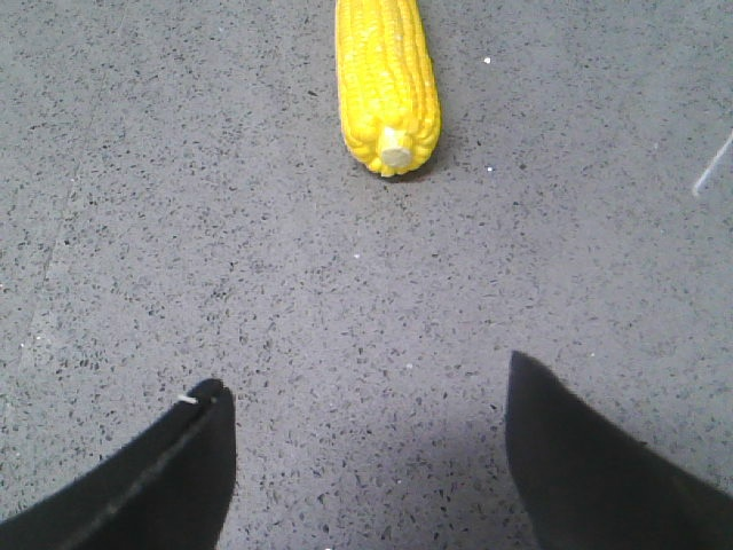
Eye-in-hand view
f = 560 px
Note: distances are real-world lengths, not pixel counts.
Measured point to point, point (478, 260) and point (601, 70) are 6.1 in apart.
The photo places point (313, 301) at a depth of 10.3 in.
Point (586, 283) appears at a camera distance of 10.5 in.
